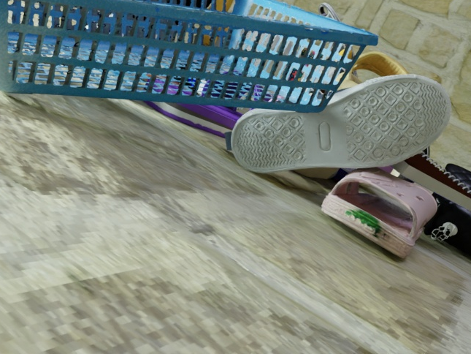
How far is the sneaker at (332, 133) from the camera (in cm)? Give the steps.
Edge pixels: (235, 158), (450, 104)
True span parallel to the image plane ≈ 23.7 cm
Span in the image = √((450 − 235)² + (158 − 104)²) = 222 px
Focal length ≈ 670 px
Depth = focal length × true span ÷ span in the image = 670 × 23.7 ÷ 222 = 71.5 cm
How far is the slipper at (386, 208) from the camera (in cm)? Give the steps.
Edge pixels: (337, 182), (422, 232)
True span parallel to the image plane ≈ 10.2 cm
Span in the image = √((422 − 337)² + (232 − 182)²) = 99 px
Depth = focal length × true span ÷ span in the image = 670 × 10.2 ÷ 99 = 69.0 cm
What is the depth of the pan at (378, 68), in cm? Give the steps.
Edge pixels: (324, 3), (339, 176)
True span parallel to the image plane ≈ 31.0 cm
Span in the image = √((339 − 324)² + (176 − 3)²) = 174 px
Depth = focal length × true span ÷ span in the image = 670 × 31.0 ÷ 174 = 119.4 cm
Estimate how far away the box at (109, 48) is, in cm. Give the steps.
Edge pixels: (54, 23), (148, 23)
True span parallel to the image plane ≈ 12.0 cm
Span in the image = 148 − 54 = 94 px
Depth = focal length × true span ÷ span in the image = 670 × 12.0 ÷ 94 = 85.5 cm
